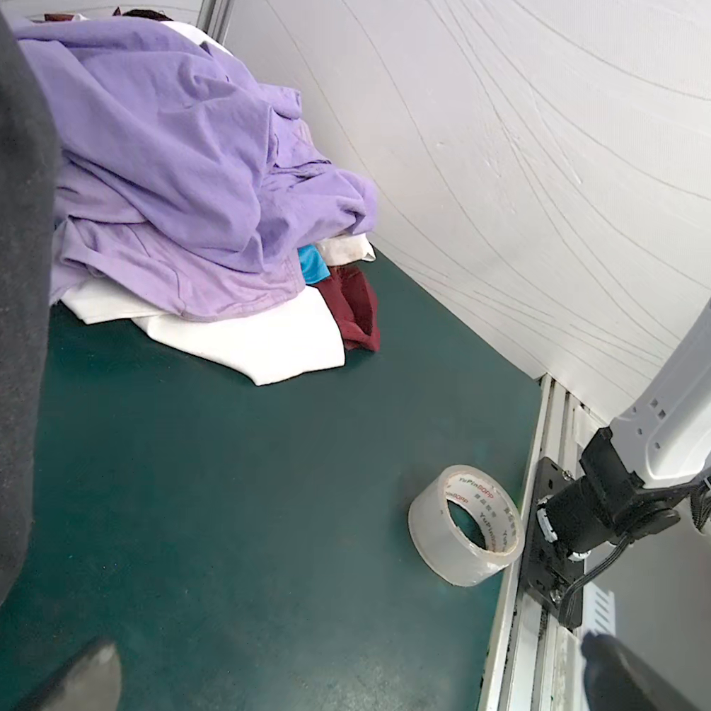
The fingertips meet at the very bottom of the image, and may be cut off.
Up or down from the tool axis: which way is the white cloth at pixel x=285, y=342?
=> down
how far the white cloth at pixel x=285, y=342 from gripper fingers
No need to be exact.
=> around 0.40 m
